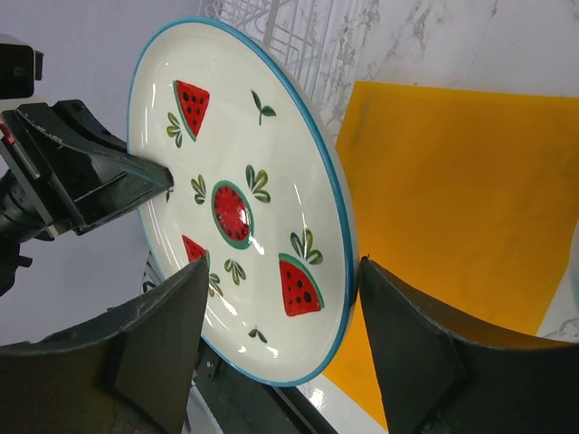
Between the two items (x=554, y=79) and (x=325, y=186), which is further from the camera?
(x=554, y=79)

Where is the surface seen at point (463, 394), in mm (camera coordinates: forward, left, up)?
(62, -31, -31)

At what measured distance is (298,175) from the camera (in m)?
0.155

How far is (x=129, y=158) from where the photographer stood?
0.256 m

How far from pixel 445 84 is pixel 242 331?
28.5 centimetres

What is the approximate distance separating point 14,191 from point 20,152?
0.047 m

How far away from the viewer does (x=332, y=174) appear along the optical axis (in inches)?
5.22

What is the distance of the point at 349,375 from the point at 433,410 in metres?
0.316

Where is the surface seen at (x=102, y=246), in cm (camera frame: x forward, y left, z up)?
(79.3, 41.8, -6.5)

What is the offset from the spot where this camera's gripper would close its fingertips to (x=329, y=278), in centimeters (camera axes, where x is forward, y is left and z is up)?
(0.7, -2.0, -0.6)

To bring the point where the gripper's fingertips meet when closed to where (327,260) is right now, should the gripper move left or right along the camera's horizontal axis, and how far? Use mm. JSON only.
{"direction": "right", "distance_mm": 19}

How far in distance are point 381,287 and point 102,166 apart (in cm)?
23.5

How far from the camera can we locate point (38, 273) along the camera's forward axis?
2.413 feet

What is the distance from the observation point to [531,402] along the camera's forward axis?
4.9 centimetres

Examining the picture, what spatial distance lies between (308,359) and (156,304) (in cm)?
11.1

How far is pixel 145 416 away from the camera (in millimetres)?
82

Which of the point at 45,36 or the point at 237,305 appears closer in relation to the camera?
the point at 237,305

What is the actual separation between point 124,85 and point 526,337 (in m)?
0.805

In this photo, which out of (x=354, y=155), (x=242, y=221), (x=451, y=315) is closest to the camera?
(x=451, y=315)

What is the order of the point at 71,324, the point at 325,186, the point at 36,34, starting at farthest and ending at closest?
the point at 71,324 → the point at 36,34 → the point at 325,186

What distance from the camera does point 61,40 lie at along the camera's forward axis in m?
0.636

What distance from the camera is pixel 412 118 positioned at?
13.36 inches

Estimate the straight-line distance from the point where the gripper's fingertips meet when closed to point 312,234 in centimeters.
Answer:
2.0

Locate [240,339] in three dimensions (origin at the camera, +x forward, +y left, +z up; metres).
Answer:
(0.230, 0.031, -0.079)

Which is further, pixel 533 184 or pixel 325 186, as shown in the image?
pixel 533 184

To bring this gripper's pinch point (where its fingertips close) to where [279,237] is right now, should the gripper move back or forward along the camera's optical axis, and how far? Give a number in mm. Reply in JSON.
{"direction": "forward", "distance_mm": 31}

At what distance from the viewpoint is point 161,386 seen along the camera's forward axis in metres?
0.093
